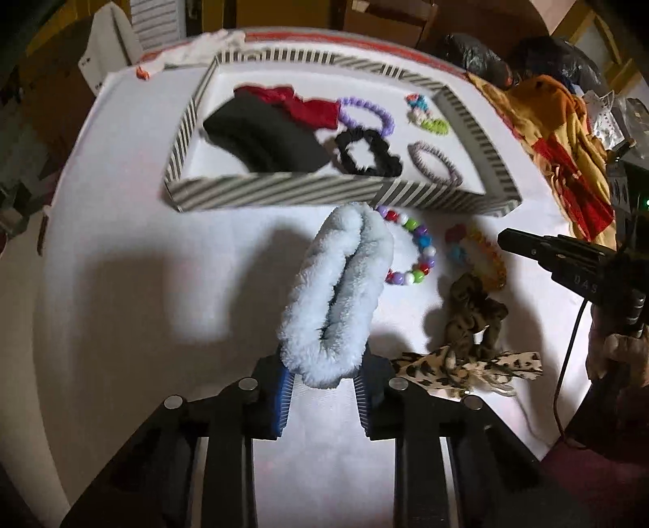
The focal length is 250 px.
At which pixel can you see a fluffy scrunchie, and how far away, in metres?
(337, 297), 0.099 metres

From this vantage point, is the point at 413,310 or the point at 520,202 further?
the point at 520,202

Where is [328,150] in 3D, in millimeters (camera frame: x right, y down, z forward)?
(3, -108, 202)

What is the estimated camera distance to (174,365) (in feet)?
0.414

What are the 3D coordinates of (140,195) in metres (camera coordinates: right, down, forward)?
(-0.150, -0.063, 0.155)

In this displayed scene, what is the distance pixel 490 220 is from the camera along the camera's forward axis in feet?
0.745

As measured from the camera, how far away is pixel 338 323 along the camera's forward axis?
0.302 ft

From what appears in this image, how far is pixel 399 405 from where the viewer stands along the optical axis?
6.9 centimetres

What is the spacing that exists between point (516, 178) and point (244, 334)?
1.375 ft

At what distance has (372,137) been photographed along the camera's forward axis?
21.1cm

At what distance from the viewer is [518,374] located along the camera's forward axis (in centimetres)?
13.9

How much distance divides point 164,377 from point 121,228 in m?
0.117

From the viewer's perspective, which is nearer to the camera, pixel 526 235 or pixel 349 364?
pixel 349 364

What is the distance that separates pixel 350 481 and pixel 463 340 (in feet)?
0.416

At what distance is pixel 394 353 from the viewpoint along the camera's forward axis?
6.24 inches

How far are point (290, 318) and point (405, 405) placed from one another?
0.051m

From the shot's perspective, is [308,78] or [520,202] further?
[308,78]

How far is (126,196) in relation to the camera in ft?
0.498
